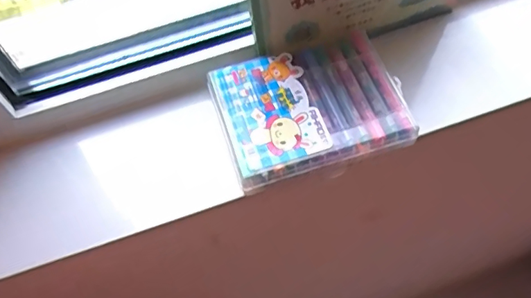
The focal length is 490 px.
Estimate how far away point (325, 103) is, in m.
0.440
